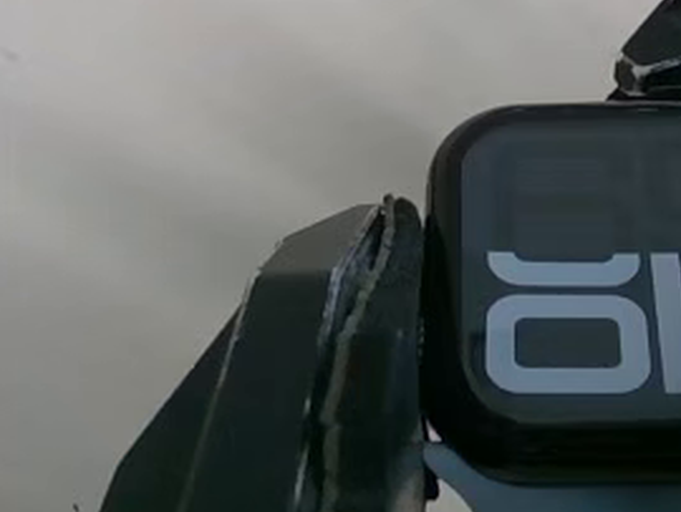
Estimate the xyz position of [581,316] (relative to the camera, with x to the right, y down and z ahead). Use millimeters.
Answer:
(21, 5, 87)

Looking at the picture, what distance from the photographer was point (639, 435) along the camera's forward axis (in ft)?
0.266

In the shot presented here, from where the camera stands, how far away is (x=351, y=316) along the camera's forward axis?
0.079 meters

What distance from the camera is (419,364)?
89mm

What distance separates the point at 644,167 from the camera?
9.5 cm

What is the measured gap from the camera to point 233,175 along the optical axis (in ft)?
0.570

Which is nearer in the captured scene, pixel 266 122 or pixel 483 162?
pixel 483 162

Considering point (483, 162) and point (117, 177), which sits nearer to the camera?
point (483, 162)

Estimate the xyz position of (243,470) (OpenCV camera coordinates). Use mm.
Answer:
(-6, 13, 63)

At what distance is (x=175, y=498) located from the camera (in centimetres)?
6.5

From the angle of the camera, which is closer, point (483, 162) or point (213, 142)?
point (483, 162)

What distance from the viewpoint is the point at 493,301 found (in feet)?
0.294

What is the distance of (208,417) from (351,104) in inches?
5.45

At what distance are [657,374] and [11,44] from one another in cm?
11.8

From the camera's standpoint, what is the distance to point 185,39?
183 millimetres

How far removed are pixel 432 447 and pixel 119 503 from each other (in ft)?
0.099

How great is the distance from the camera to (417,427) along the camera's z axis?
0.275 feet

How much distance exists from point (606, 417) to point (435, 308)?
0.018 meters

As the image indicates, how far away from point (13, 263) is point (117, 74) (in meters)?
0.040

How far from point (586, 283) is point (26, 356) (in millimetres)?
81

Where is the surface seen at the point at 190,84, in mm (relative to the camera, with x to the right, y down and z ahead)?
(-26, -30, 178)
